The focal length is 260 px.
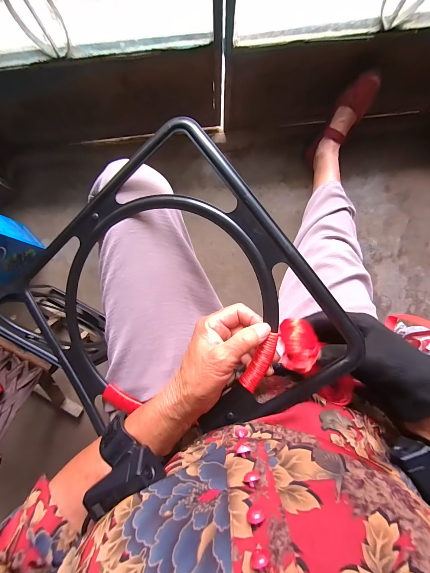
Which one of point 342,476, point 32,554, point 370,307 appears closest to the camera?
point 342,476

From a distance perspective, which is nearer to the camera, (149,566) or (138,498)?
(149,566)

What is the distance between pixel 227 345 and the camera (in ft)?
0.811

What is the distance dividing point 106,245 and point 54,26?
545 mm

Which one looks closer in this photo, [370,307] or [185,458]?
[185,458]

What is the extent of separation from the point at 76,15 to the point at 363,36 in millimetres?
608

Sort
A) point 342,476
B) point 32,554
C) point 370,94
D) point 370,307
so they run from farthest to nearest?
1. point 370,94
2. point 370,307
3. point 32,554
4. point 342,476

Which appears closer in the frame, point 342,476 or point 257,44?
point 342,476

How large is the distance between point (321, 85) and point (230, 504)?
96.8 cm

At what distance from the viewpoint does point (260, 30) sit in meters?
0.548

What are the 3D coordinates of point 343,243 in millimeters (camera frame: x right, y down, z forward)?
(277, -93, 552)

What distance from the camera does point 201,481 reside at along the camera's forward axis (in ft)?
0.644

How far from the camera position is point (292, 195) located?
0.830 m

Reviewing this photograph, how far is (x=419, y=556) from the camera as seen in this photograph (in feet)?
0.497

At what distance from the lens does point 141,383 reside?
1.012 ft

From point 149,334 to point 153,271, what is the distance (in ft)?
0.250

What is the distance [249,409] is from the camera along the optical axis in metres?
0.273

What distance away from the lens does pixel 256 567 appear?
147mm

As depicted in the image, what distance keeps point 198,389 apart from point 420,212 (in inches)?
37.14

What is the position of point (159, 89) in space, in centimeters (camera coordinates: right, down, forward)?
(-15.6, -55.2, 71.5)

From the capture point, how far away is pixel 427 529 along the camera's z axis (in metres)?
0.163

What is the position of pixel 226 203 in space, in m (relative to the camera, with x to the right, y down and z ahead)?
(0.039, -0.277, 0.859)

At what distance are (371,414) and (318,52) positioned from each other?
0.873 metres
